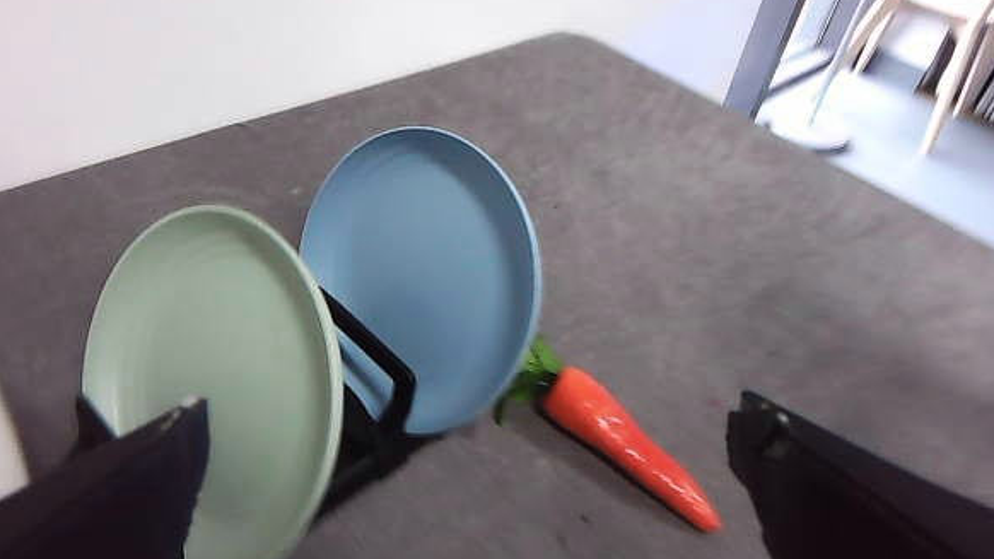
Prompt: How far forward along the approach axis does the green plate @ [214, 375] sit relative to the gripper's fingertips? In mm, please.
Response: 291mm

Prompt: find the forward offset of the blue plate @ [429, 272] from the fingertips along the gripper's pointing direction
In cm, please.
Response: 37.7cm

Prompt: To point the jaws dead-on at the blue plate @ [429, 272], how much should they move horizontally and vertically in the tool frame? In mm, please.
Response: left 30mm, down 118mm

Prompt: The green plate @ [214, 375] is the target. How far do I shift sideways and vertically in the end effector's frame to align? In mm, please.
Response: left 153mm, down 150mm

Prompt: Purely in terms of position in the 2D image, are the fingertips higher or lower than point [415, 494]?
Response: higher

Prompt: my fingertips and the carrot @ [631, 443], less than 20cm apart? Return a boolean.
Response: false

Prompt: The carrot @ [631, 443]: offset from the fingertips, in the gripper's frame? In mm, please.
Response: right 109mm, down 234mm, forward 347mm

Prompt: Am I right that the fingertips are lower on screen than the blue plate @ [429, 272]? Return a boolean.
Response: true

